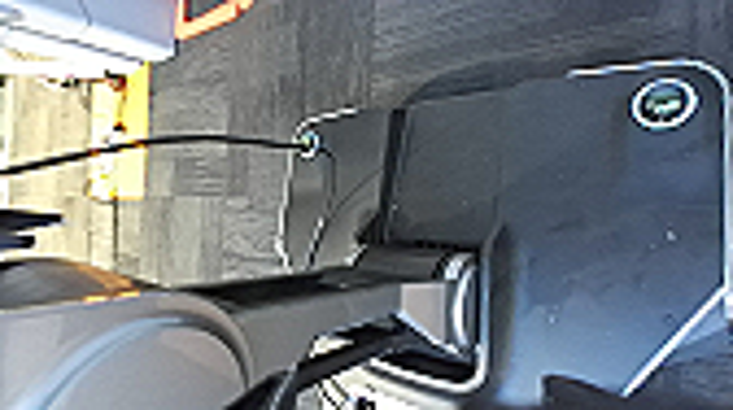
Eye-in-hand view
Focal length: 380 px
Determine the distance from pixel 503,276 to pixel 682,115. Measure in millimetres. About 263 millimetres.
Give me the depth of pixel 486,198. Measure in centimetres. 55.7 centimetres or so.
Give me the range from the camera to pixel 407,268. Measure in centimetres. It's 49.1 centimetres away.
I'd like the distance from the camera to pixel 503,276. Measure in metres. Somewhere near 0.496 metres.
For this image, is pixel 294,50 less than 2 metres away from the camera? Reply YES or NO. YES.
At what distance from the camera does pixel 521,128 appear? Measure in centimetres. Roughly 51.8 centimetres.
